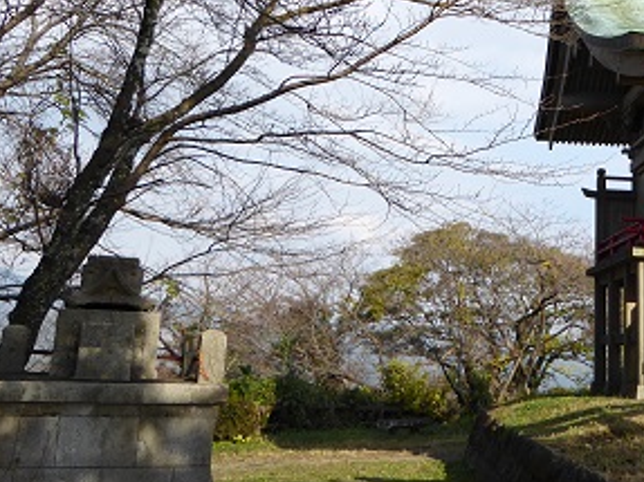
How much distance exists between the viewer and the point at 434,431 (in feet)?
74.3

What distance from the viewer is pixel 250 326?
24.9m

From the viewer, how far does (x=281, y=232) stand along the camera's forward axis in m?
11.1

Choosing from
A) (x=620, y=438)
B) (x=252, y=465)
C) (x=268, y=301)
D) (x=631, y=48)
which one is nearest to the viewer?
(x=620, y=438)

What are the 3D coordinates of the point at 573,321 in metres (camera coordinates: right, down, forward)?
(6.33, 2.05, 24.20)

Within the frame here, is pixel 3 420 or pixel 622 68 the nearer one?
pixel 3 420

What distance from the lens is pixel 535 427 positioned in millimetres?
12203

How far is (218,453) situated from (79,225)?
11.0 meters

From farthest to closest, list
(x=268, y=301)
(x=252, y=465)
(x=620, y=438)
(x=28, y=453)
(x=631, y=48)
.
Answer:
(x=268, y=301)
(x=252, y=465)
(x=631, y=48)
(x=620, y=438)
(x=28, y=453)

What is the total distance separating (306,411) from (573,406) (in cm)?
1033

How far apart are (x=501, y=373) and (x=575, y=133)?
22.8ft

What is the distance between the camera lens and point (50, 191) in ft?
35.9

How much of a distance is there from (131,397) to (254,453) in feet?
38.9

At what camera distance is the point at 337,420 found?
23754 mm

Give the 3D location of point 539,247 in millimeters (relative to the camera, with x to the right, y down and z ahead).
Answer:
(5521, 186, 24352)

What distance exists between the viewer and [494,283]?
2431cm

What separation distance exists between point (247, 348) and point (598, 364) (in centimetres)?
988

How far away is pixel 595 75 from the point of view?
18297mm

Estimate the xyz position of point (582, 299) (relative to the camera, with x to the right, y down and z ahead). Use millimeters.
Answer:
(6553, 1489, 24126)

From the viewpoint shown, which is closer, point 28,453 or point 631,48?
point 28,453

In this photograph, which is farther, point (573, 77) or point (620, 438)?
point (573, 77)

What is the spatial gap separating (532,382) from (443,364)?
228cm

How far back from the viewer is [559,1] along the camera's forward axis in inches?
384
